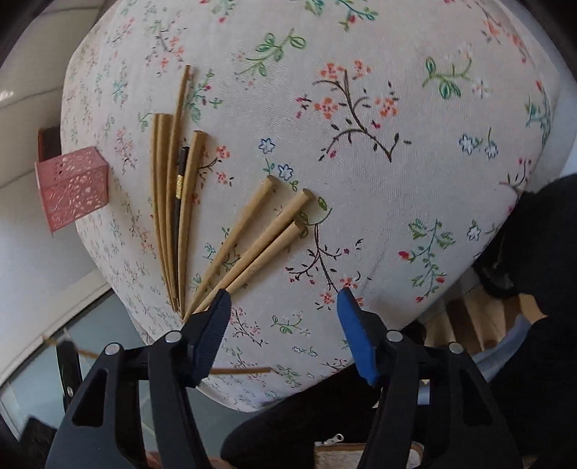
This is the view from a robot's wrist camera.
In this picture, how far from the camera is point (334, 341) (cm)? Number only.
16.3

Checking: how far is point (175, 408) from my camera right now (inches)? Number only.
1.6

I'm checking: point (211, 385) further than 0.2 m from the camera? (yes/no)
Yes.

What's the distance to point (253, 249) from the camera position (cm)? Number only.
14.8

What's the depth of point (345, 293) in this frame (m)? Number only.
0.112

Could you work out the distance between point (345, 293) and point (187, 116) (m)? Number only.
0.154

